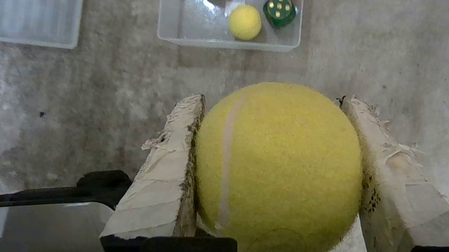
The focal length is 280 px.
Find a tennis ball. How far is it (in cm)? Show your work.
Pixel: (245, 22)
Edge pixels: (245, 4), (245, 39)
Size in the image = 39 − 4 = 35 px
Physical size ≈ 6.4 cm
Distance = focal length × physical size / size in the image = 280 × 6.4 / 35 = 51.2 cm
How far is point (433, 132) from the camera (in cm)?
55.5
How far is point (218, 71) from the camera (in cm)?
58.7
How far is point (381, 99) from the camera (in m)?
0.560
